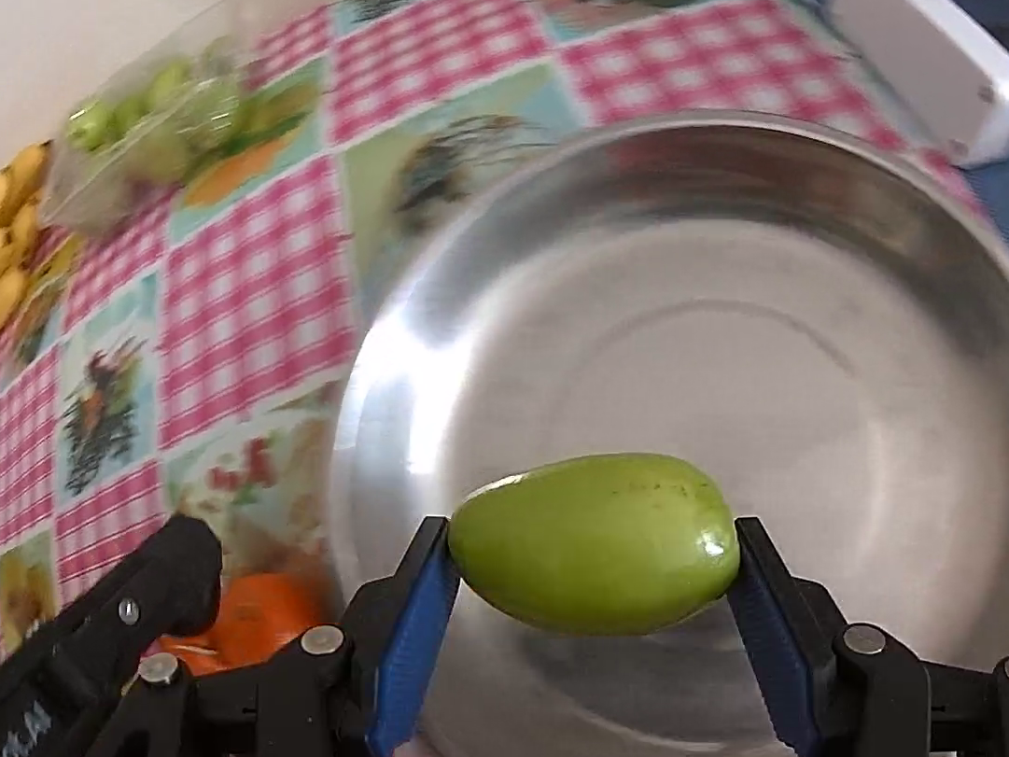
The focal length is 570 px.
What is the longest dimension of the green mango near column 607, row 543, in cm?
5.4 centimetres

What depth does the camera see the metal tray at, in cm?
18.6 centimetres

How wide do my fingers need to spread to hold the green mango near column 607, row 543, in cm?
3.4 centimetres

